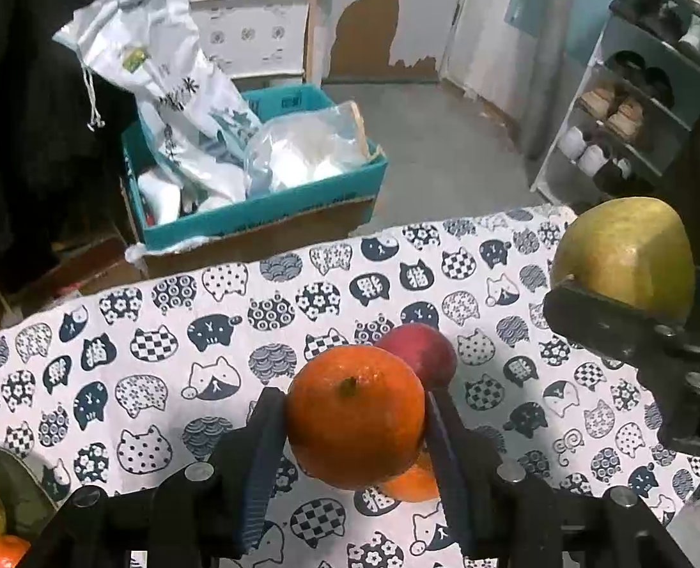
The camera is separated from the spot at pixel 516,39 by 4.4 feet.
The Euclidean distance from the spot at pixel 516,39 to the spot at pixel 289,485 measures 5.8 feet.
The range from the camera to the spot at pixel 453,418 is 0.3 feet.
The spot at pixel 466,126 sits 4.8 feet from the camera.
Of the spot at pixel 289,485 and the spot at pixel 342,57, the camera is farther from the spot at pixel 342,57.
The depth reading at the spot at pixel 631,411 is 1.1 feet.
